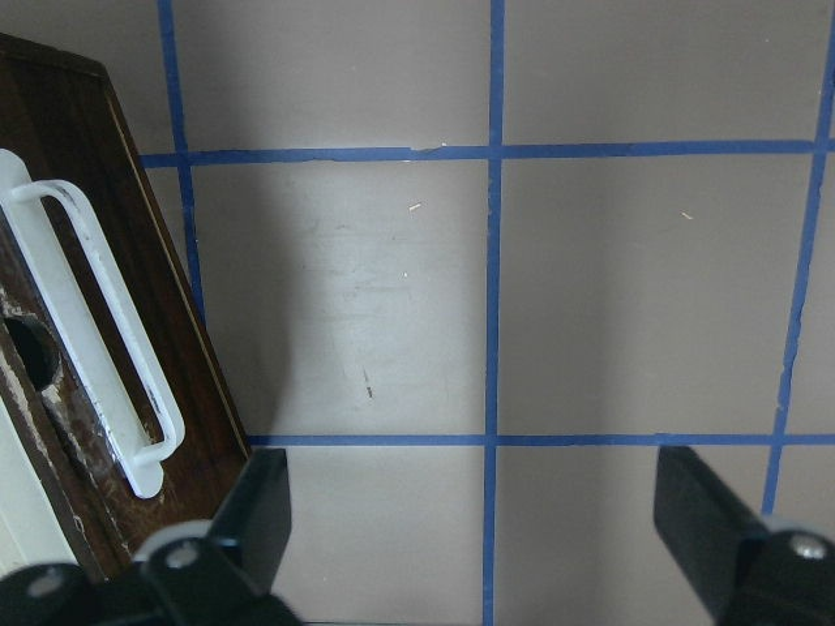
to reach the handle @ 124,314 the gripper should move how much each direction in its frame
(Unit: cm)
Answer:
Left 17.7 cm, then up 0.2 cm, then forward 16.6 cm.
